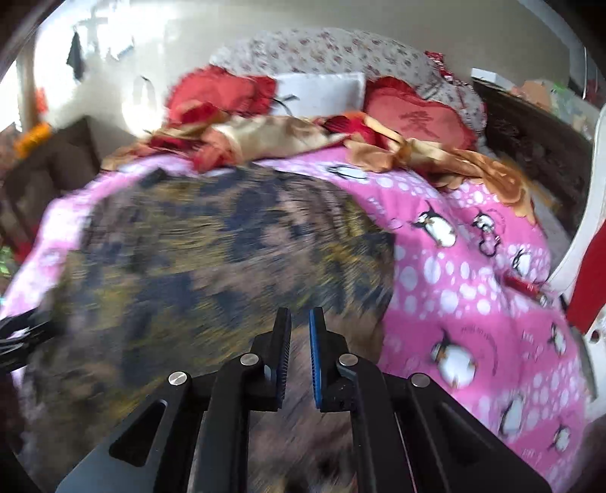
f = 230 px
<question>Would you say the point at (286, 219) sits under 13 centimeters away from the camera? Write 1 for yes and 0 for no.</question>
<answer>0</answer>
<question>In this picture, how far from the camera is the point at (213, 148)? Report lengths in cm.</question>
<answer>Looks like 29.2 centimeters.</answer>
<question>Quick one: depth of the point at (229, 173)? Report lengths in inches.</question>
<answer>Its depth is about 10.0 inches.</answer>
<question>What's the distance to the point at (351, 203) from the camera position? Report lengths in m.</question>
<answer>Estimated at 0.210 meters.</answer>
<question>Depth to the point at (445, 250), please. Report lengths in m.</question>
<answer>It's roughly 0.199 meters from the lens.</answer>
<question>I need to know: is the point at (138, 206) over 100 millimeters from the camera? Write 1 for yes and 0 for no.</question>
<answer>1</answer>
